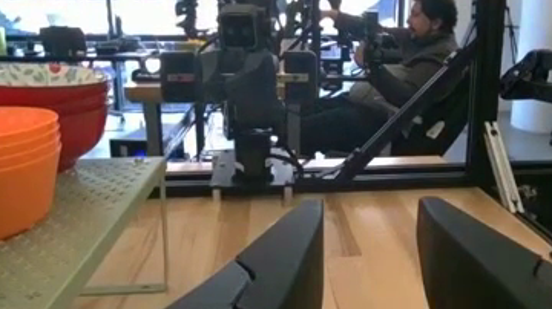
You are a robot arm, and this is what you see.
What is the fingertip distance to the orange bowl at (3, 199)? (in meters) Number only. Answer: 0.273
